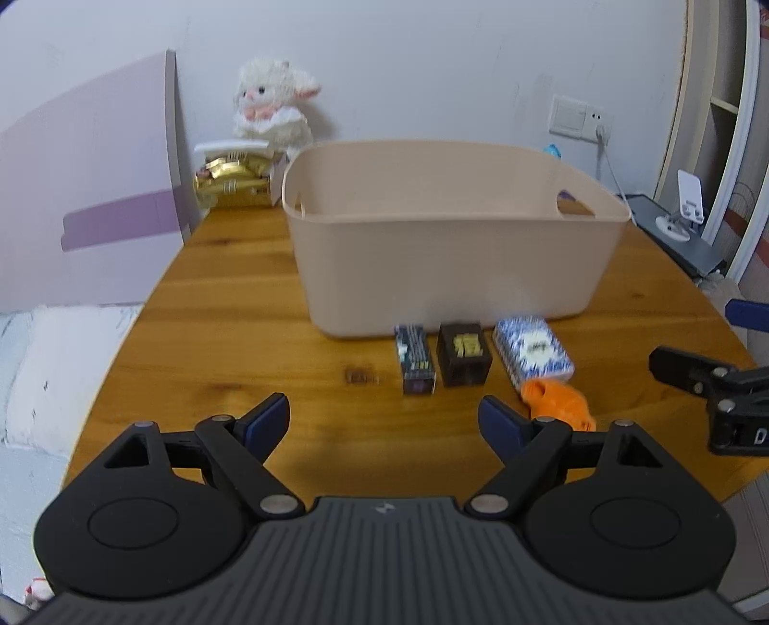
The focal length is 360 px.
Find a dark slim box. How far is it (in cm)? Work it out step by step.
Pixel: (463, 348)
Endpoints: (462, 323), (466, 385)
Span in pixels = √((466 - 462)² + (385 - 323)²) = 62 px
Real span ≈ 4.7 cm
Depth = focal length · real span / span in pixels = 360 · 4.7 / 62 = 27.3 cm
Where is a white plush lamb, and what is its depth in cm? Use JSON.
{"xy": [270, 85], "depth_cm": 49.2}
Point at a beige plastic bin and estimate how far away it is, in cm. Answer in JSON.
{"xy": [428, 233], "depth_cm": 22.3}
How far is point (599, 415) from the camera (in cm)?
24.1
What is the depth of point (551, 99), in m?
0.616
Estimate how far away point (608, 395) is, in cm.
25.5
